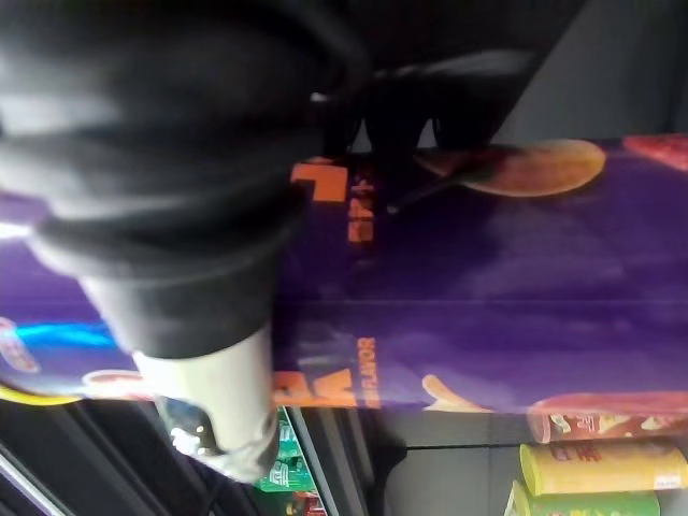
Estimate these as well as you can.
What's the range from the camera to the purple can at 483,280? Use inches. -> ~2.7 in
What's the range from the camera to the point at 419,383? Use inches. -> ~3.0 in
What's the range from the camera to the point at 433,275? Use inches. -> ~2.8 in
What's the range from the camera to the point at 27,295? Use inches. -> ~3.0 in
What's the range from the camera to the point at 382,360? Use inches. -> ~2.9 in
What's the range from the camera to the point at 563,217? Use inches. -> ~2.8 in
